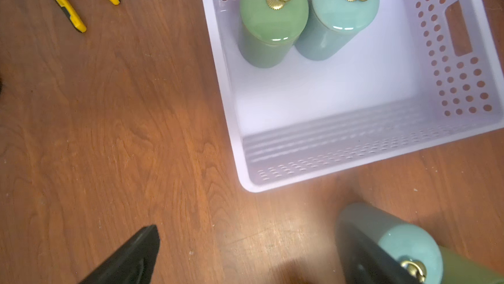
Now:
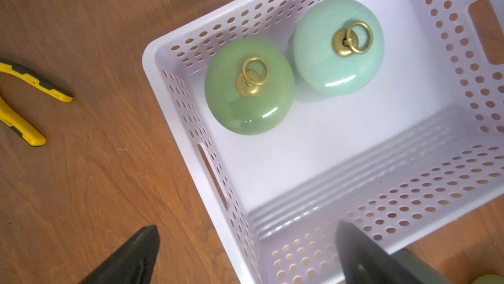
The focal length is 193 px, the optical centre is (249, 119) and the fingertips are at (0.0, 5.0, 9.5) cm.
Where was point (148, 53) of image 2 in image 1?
out of view
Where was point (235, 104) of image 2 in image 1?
[261, 13]
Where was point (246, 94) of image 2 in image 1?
[272, 7]
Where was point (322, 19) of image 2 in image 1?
out of view
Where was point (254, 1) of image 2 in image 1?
out of view
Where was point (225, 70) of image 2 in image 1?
out of view
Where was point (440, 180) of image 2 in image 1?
[407, 146]
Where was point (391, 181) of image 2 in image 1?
[368, 141]
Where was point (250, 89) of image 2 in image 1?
[276, 3]
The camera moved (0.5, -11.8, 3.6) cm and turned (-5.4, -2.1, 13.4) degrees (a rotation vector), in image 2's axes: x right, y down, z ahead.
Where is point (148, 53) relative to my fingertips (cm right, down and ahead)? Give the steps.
In image 1: out of view, so can't triangulate
Depth by eye ≈ 17.3 cm
Right of the camera ≈ -9.1 cm
Down from the camera ≈ -5.6 cm
Offset = (right, down, depth) − fingertips = (-9.1, -5.6, 17.3) − (0.0, 5.0, 9.5) = (-9.1, -10.6, 7.8) cm
If I closed now, would that point be between the fingertips? no
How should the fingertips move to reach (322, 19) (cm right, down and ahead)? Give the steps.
In image 1: out of view, so can't triangulate
Depth by eye ≈ 16.8 cm
Right of the camera ≈ 6.4 cm
Down from the camera ≈ -8.2 cm
Offset = (right, down, depth) − fingertips = (6.4, -8.2, 16.8) − (0.0, 5.0, 9.5) = (6.4, -13.2, 7.3) cm
If I closed now, would that point be between the fingertips? no
